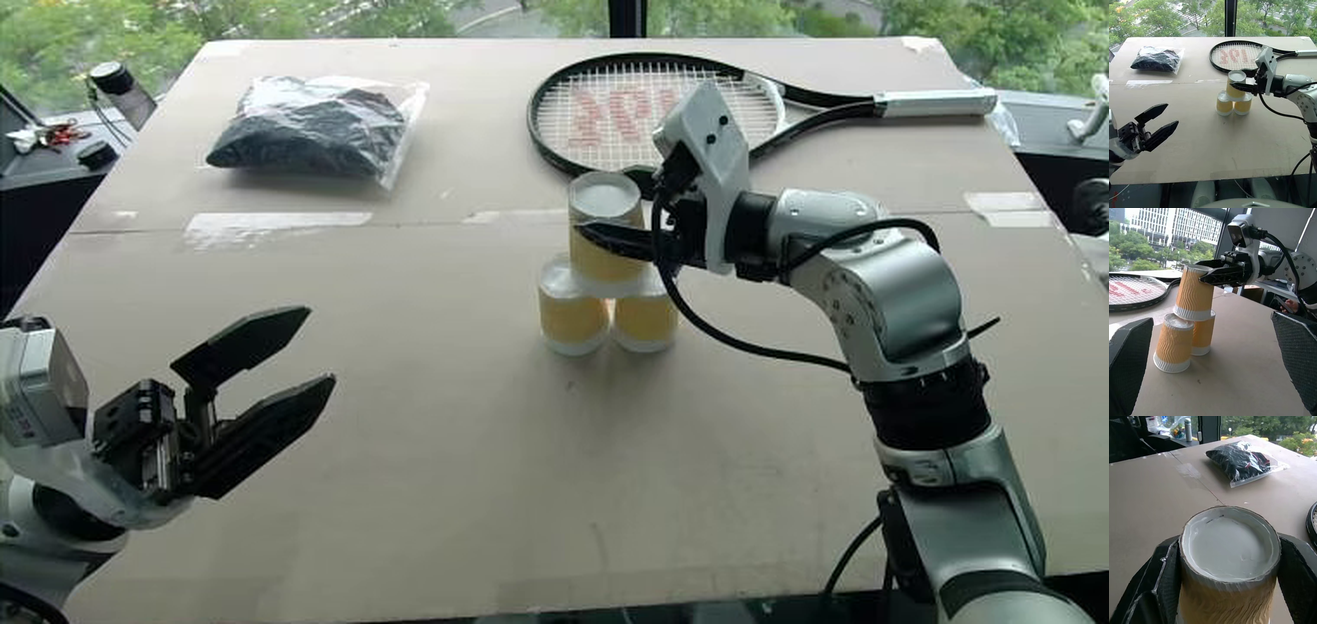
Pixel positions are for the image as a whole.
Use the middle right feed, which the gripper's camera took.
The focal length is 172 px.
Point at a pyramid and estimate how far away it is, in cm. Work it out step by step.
Location: (1188, 325)
Opposite edges: (1176, 372), (1206, 266)
Span in the image = sqrt((1206 - 1176)**2 + (372 - 266)**2) = 110 px
True span ~ 19.0 cm
Depth = focal length * true span / span in the image = 172 * 19.0 / 110 = 29.7 cm
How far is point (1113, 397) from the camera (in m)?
0.061
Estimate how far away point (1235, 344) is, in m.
0.418
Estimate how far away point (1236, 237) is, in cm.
31.8
